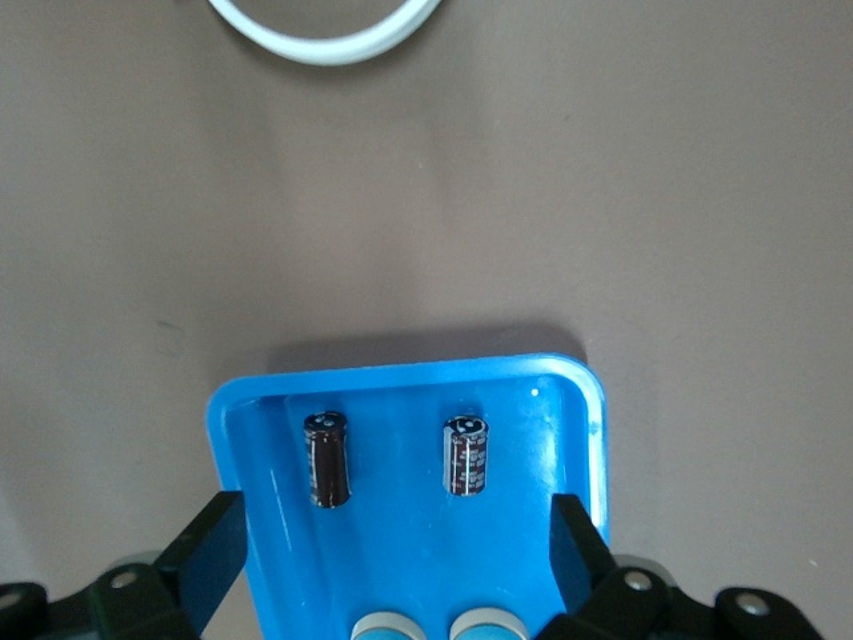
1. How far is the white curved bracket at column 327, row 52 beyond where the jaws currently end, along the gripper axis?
13.3 centimeters
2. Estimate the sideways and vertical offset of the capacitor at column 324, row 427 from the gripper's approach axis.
6.2 centimeters to the left, 2.3 centimeters down
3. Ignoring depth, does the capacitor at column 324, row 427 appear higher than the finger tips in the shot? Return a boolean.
true
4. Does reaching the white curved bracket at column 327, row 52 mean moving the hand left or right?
left
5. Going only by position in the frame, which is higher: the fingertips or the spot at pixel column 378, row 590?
the fingertips
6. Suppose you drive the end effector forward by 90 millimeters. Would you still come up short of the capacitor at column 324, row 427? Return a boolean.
true
